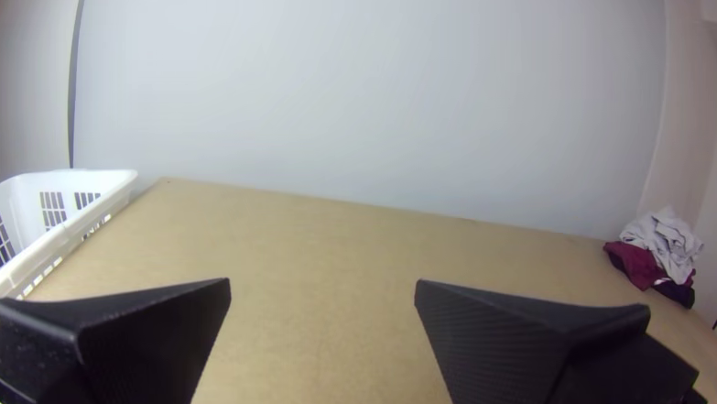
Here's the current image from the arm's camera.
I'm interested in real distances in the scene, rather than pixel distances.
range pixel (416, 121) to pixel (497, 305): 0.624 metres
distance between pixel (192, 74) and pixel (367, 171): 0.432 metres
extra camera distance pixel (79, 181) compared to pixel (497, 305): 0.340 metres
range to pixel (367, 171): 0.681 metres
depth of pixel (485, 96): 0.648 metres
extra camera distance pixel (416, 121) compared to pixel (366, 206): 0.110 metres
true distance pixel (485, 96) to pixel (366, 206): 0.385 metres
